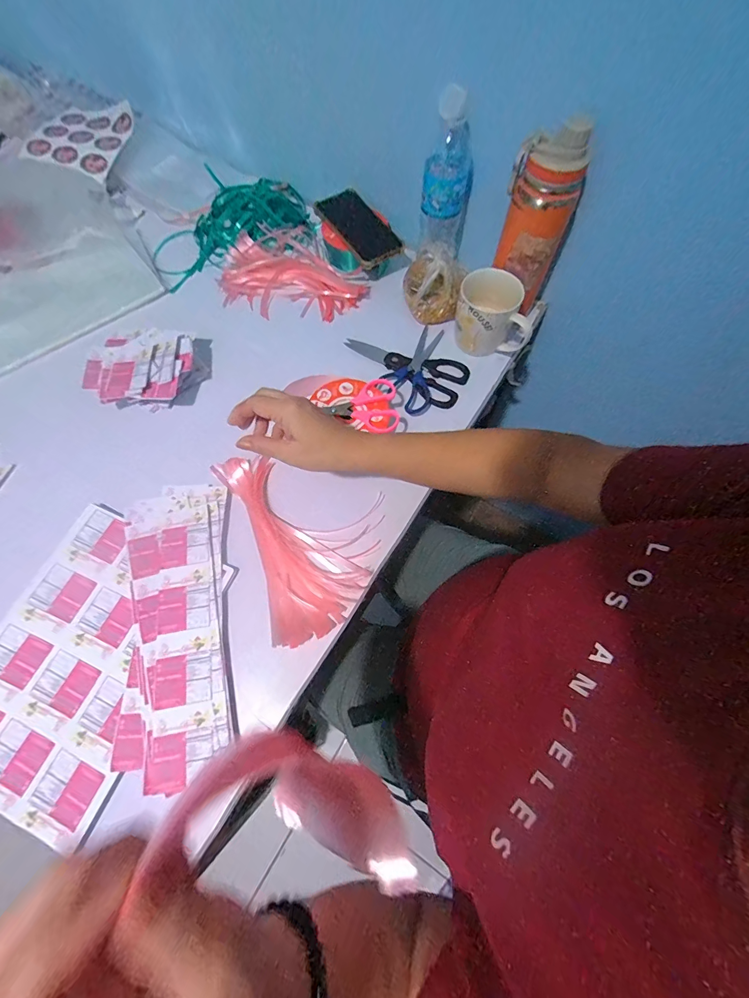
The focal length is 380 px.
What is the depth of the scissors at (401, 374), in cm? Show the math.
Edges: (346, 346), (470, 372)
Real span across the line of sight ≈ 19.2 cm
Span in the image = √((470 - 346)² + (372 - 346)²) = 127 px
Depth = focal length · real span / span in the image = 380 · 19.2 / 127 = 57.4 cm
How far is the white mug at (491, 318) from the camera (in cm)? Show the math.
Edges: (486, 267), (486, 356)
Real span across the line of sight ≈ 12.9 cm
Span in the image = 356 - 267 = 89 px
Depth = focal length · real span / span in the image = 380 · 12.9 / 89 = 55.1 cm
